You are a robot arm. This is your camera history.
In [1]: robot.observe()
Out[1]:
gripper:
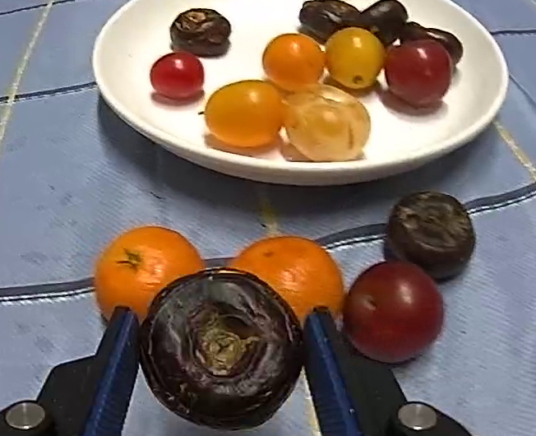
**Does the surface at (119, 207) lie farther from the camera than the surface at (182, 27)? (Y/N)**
N

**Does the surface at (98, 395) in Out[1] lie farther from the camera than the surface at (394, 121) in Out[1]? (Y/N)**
N

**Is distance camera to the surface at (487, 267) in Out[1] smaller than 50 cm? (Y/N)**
Y

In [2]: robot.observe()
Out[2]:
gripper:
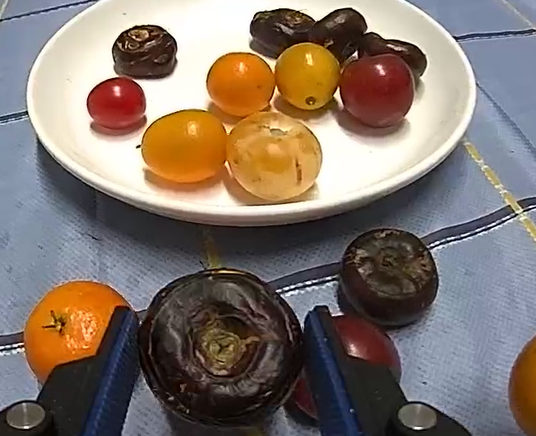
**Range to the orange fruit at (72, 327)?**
16.1 cm

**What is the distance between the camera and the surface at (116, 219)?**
23.9 cm

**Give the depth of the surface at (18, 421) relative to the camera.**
7.3 cm

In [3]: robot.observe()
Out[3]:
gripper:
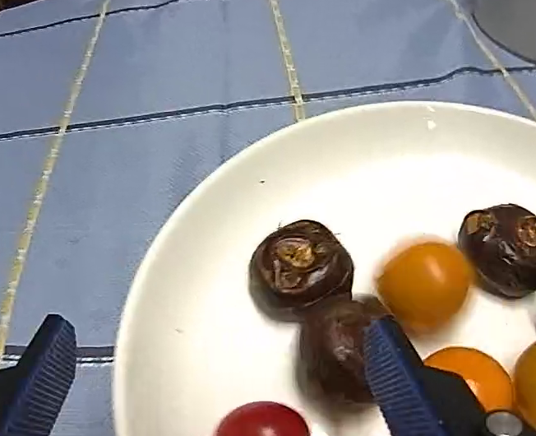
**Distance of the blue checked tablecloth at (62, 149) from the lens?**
29.9 cm

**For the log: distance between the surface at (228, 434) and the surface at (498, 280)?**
12.4 cm

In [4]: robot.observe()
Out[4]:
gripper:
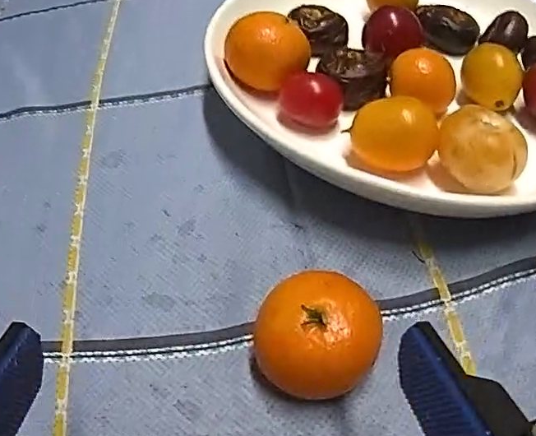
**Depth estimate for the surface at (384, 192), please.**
19.0 cm

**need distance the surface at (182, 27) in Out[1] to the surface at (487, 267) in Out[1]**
23.6 cm

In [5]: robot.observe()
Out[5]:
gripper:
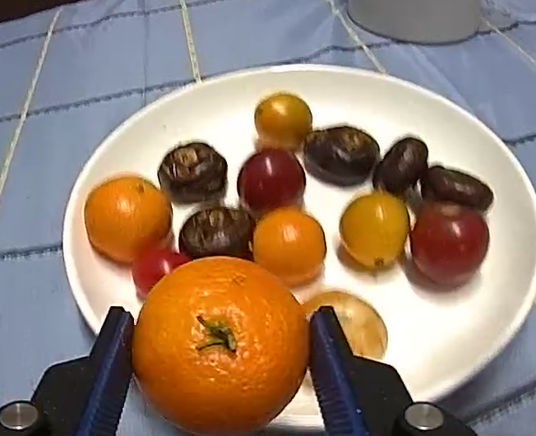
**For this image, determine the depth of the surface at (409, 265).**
25.9 cm

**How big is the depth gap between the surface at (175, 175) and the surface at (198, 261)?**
15.8 cm

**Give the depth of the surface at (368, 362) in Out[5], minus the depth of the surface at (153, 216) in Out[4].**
-13.5 cm

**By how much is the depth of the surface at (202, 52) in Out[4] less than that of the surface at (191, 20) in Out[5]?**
17.0 cm

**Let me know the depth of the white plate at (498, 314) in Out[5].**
21.4 cm

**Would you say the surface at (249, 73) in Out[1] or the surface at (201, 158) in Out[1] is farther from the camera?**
the surface at (249, 73) in Out[1]

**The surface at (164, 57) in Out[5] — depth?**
44.6 cm

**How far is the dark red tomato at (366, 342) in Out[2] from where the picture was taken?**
16.4 cm

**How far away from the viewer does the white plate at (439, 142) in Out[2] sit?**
23.4 cm

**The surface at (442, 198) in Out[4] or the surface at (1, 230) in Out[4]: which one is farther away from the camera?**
the surface at (1, 230) in Out[4]

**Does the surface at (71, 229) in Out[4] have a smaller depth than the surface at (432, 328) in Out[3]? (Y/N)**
N

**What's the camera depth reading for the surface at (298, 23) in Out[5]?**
47.6 cm

